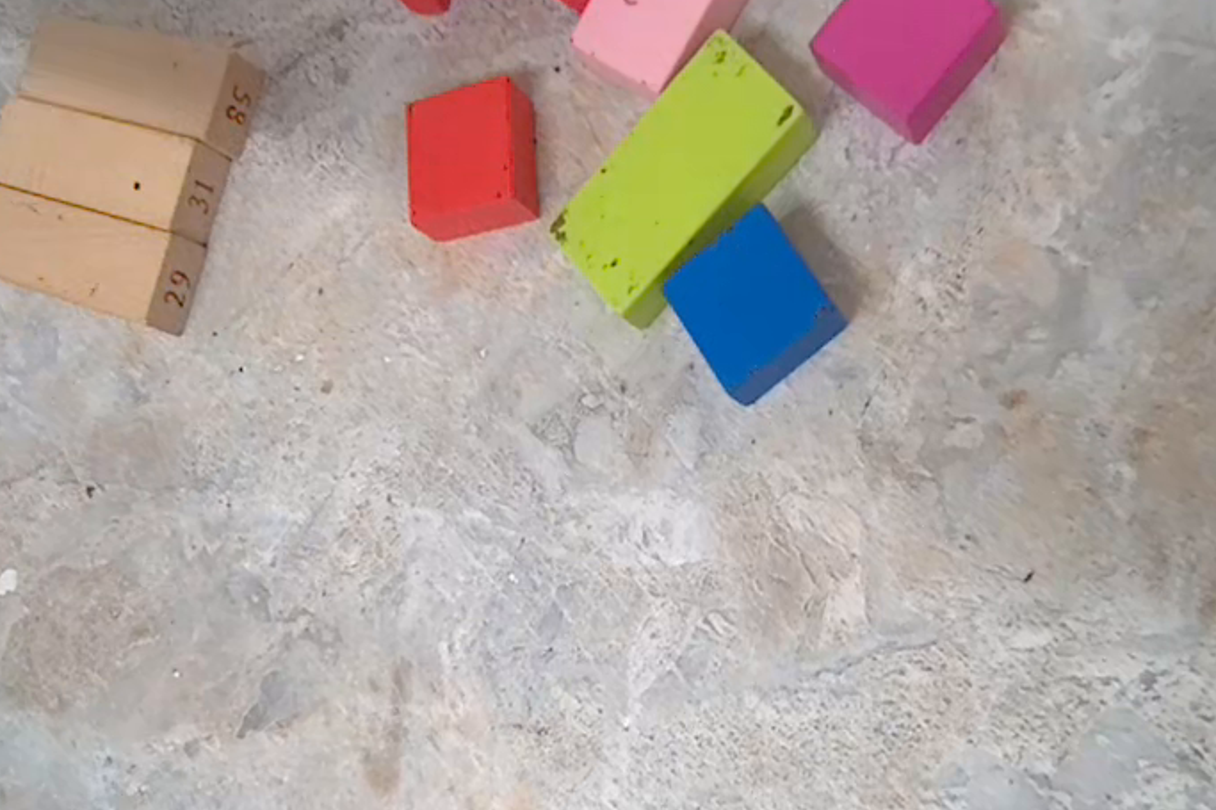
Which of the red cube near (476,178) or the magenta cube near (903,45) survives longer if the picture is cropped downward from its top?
The red cube
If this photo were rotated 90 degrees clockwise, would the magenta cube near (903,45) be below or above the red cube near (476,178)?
Below
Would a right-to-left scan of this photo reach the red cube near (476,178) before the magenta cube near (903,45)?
No
